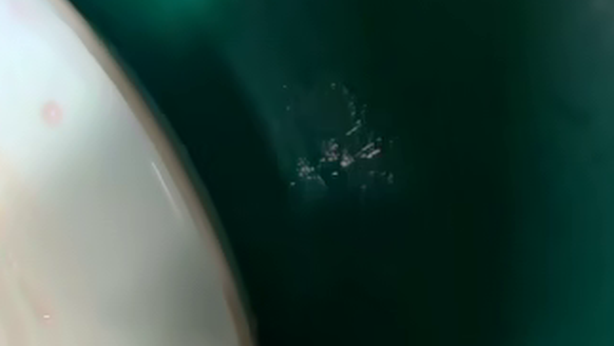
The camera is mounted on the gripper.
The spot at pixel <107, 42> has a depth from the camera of 93 millimeters.
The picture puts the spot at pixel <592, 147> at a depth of 82 millimeters.
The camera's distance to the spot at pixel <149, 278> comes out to 99 millimeters.
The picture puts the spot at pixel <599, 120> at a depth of 81 millimeters.
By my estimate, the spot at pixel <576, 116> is 81 millimeters from the camera.
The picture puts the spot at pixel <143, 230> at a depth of 98 millimeters.
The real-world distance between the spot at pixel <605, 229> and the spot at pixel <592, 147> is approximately 11 millimeters.
